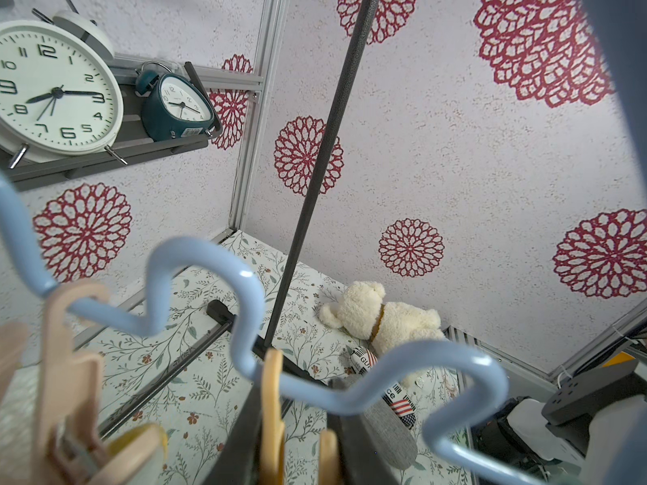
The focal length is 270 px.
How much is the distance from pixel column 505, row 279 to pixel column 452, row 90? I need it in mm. 476 millimeters
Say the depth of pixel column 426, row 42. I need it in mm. 606 millimeters
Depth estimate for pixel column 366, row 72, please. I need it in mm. 662 millimeters
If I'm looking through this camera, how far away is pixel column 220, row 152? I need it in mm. 719 millimeters
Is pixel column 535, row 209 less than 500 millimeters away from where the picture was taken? no
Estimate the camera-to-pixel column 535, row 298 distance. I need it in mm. 755 millimeters
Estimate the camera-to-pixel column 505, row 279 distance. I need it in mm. 760 millimeters
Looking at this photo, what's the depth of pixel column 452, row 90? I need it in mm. 627 millimeters
